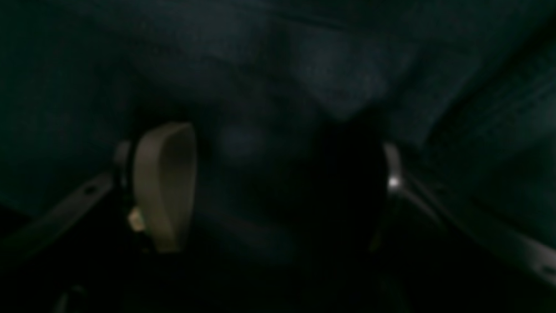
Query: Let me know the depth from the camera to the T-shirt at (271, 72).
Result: About 98 mm
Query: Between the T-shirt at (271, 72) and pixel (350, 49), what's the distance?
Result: About 25 mm
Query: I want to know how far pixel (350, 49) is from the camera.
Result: About 95 mm
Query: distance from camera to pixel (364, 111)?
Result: About 98 mm
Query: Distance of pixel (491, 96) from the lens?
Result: About 90 mm
